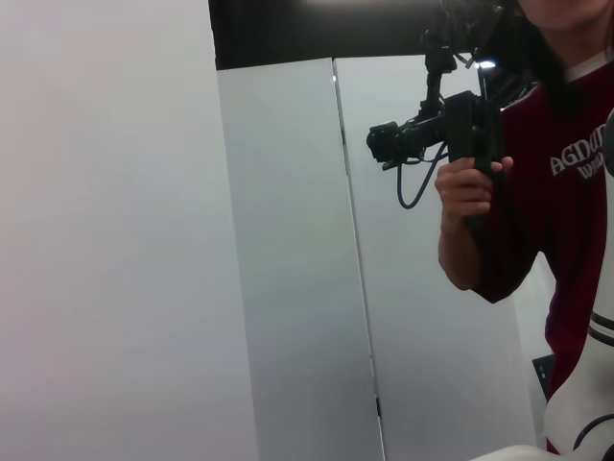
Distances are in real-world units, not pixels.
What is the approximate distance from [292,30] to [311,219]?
3.457 m

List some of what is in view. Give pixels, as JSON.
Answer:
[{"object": "maroon shirt", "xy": [566, 212]}]

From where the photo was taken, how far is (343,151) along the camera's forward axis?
58.62 inches

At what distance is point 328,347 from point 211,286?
2.164ft

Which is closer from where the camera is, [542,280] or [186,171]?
[186,171]

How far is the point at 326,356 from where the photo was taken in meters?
1.404

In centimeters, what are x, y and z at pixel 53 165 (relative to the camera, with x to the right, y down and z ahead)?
(-33.6, -9.2, 80.0)

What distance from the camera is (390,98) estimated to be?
1533mm

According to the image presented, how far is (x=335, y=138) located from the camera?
4.885 feet

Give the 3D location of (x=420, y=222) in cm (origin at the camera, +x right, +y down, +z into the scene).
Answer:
(30.6, -2.8, 149.2)

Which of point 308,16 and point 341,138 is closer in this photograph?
point 341,138

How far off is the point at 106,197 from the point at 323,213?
2.378ft

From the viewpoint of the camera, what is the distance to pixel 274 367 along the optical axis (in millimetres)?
1380

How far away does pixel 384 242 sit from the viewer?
146.9cm

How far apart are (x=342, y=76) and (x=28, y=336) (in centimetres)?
104.3

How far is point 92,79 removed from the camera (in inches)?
32.57

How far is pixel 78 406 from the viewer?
75.7cm

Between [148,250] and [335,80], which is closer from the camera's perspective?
[148,250]
